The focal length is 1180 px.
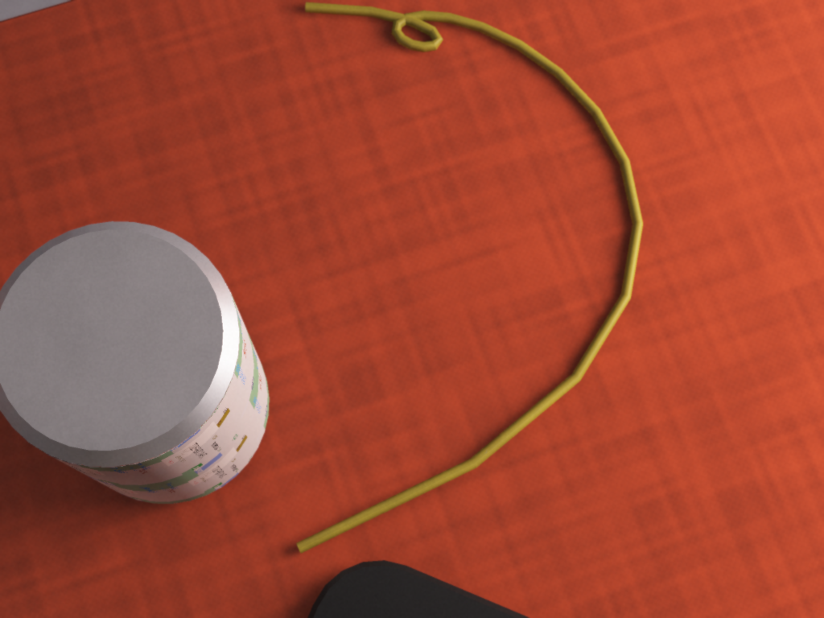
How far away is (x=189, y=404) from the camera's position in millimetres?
336

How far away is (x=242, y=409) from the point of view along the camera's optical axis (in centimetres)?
37.8

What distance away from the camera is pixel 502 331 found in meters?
0.458

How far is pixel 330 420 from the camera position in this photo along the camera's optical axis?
44.7cm

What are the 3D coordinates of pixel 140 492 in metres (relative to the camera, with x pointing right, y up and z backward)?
(-0.092, -0.062, -0.398)

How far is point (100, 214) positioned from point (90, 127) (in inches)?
1.49

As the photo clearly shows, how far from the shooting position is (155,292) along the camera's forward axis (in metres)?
0.344

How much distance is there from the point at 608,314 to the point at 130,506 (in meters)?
0.196

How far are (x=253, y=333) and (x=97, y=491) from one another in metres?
0.083

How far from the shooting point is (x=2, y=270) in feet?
1.505

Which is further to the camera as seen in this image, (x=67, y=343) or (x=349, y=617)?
(x=349, y=617)

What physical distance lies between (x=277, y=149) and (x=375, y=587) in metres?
0.178

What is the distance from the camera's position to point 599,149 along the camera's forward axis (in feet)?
1.574

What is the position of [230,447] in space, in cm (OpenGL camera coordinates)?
(-6.1, -4.6, -39.2)

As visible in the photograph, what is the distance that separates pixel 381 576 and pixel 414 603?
0.049ft

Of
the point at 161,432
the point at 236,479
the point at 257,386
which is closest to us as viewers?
the point at 161,432

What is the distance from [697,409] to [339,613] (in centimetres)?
15.6

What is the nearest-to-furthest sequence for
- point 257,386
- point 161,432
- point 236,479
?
1. point 161,432
2. point 257,386
3. point 236,479

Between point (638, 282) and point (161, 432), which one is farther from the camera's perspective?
point (638, 282)

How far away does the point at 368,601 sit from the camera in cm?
42.0

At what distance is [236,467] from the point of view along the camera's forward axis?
0.424m

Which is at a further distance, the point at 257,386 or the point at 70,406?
the point at 257,386

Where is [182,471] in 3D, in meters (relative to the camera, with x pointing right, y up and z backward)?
(-0.073, -0.051, -0.372)
